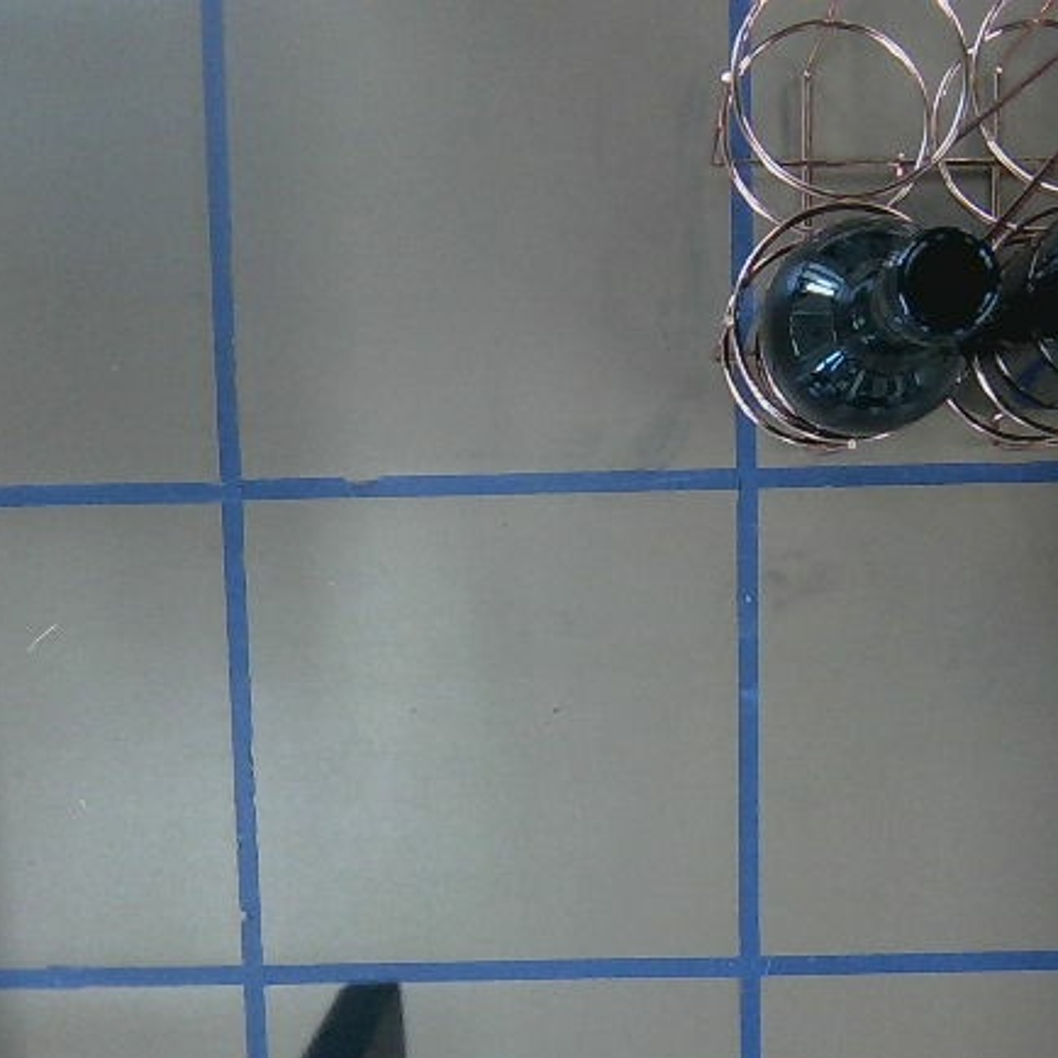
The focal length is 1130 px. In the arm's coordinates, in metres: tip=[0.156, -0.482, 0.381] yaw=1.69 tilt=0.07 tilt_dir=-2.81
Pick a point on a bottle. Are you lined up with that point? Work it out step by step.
Bottle: at (832, 310)
Spot straight below the gripper: (696, 685)
Error right in the image ≈ 0.041 m
Error up in the image ≈ 0.138 m
Image right, in the arm's axes = (cos(yaw), sin(yaw)) = (cos(1.69), sin(1.69)) = (-0.119, 0.993)
Image up, in the arm's axes = (-sin(yaw), cos(yaw)) = (-0.993, -0.119)
Move = error right × image right + error up × image up = 0.041 × (-0.119, 0.993) + 0.138 × (-0.993, -0.119) = (-0.142, 0.024) m
New position = tip + move = (0.156, -0.482) + (-0.142, 0.024) = (0.014, -0.458) m
Length of the move = √((-0.142)² + 0.024²) = 0.144 m
Lined up (within 0.02 m)? 0.144 ≥ 0.02, so no
